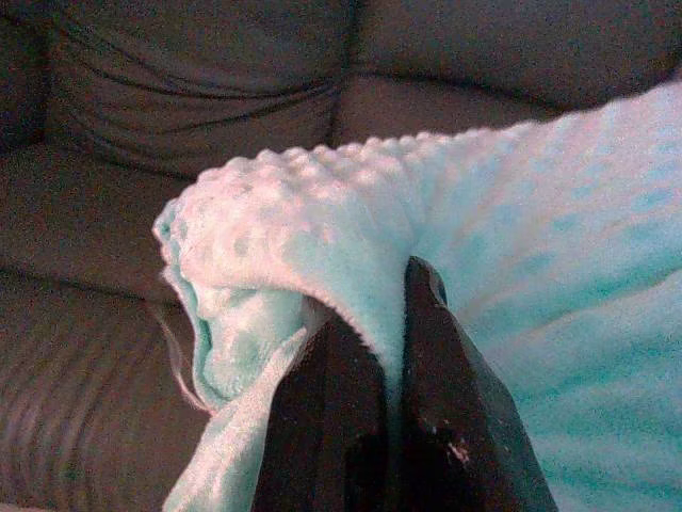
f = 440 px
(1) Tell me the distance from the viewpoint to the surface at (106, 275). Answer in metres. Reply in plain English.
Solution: Measured from the camera, the surface at (106, 275) is 0.575 m away.
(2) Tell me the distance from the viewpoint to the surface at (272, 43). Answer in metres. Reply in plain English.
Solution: Measured from the camera, the surface at (272, 43) is 0.717 m away.
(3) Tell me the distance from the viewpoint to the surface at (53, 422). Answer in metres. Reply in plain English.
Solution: Measured from the camera, the surface at (53, 422) is 0.430 m away.
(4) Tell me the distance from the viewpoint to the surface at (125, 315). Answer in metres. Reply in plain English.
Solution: Measured from the camera, the surface at (125, 315) is 0.537 m away.
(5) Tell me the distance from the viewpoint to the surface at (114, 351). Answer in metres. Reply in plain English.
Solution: Measured from the camera, the surface at (114, 351) is 0.491 m away.
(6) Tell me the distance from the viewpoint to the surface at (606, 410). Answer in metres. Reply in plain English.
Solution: Measured from the camera, the surface at (606, 410) is 0.087 m away.
